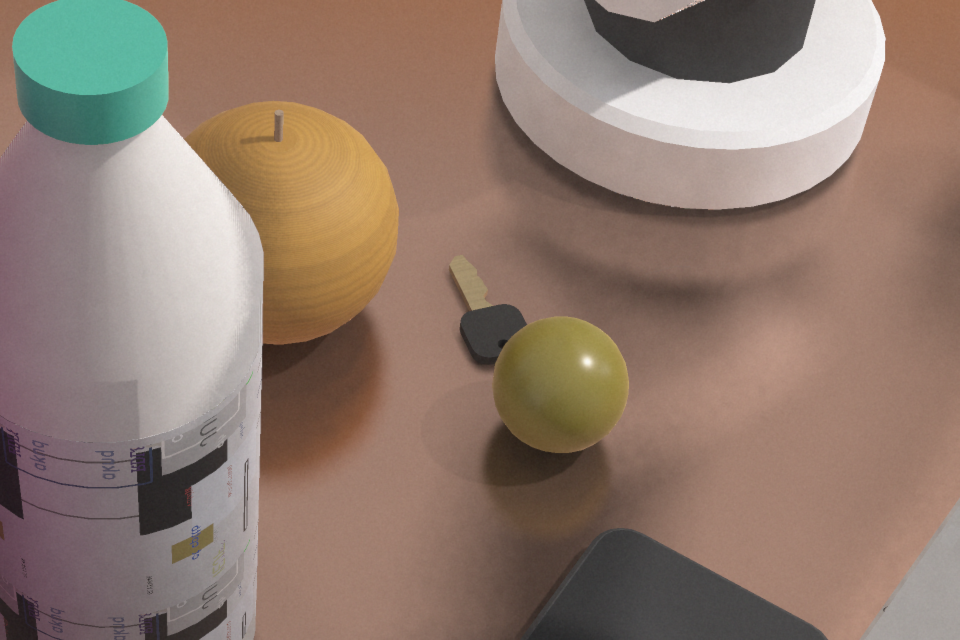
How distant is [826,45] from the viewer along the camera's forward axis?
2.249 ft

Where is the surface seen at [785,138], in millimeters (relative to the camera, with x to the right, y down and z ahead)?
(99, -59, 656)

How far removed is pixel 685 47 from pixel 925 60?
12.8cm

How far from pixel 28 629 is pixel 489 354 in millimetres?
179

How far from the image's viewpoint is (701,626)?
554mm

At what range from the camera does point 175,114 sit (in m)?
0.684

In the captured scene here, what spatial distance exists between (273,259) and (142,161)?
0.163 m

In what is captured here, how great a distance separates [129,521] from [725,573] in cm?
19.2

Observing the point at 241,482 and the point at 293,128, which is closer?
the point at 241,482

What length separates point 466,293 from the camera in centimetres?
63.7

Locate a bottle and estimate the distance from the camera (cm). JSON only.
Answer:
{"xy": [122, 350], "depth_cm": 42.0}

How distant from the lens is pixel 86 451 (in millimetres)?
437

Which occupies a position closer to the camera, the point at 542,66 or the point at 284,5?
the point at 542,66

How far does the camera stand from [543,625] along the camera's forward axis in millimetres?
549

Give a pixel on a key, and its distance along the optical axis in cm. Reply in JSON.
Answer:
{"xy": [482, 315], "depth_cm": 63.0}

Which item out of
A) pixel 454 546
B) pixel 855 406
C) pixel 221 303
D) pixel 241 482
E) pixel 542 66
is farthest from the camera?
pixel 542 66

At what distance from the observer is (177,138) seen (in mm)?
424

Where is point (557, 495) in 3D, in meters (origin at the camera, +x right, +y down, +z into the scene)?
(0.023, 0.051, 0.590)

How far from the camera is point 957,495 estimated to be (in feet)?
1.982
